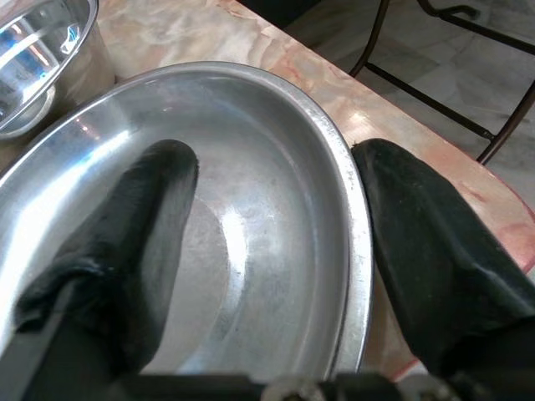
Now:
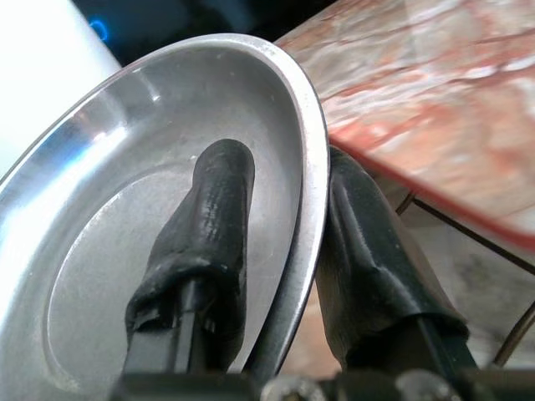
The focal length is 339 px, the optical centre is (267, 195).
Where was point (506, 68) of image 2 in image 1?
out of view
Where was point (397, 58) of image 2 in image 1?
out of view
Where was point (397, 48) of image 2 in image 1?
out of view
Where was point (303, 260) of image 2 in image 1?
moved
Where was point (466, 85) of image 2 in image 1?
out of view
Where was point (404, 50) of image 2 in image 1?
out of view
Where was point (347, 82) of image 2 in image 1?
out of view
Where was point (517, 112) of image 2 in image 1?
out of view
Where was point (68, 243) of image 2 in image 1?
out of view
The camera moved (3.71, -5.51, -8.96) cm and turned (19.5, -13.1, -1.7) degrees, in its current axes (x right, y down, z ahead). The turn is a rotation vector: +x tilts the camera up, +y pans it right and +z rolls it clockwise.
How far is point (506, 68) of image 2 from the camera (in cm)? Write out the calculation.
Match in image 1: out of view, so can't triangulate
Estimated depth ≈ 31.2 cm
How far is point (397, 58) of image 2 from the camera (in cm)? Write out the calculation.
Match in image 1: out of view, so can't triangulate
Estimated depth ≈ 42.5 cm
